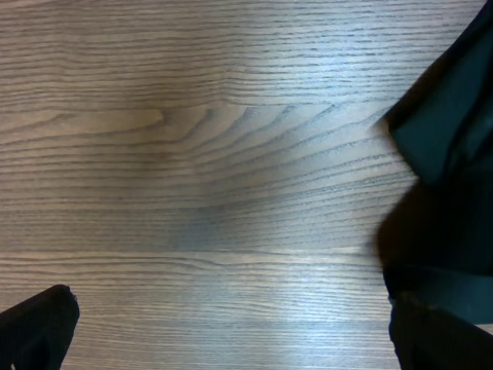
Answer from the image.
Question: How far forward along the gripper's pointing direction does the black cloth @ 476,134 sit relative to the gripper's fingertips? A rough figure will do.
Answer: 0.17 m from the fingertips.

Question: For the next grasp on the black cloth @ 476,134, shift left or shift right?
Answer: The black cloth @ 476,134? right.

